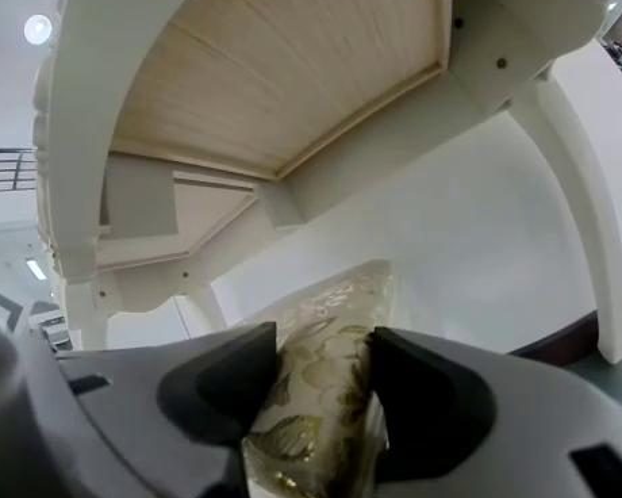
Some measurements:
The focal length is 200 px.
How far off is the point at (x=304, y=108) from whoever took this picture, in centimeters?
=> Roughly 20.5 centimeters from the viewpoint.
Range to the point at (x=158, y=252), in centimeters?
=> The point at (x=158, y=252) sits about 41.2 centimeters away.
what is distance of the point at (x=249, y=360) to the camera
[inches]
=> Maybe 3.0 inches.
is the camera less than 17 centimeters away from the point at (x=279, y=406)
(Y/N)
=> Y
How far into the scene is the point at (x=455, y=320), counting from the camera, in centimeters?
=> Roughly 36.9 centimeters from the viewpoint.
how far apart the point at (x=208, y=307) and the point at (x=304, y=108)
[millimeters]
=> Close to 602 millimeters.
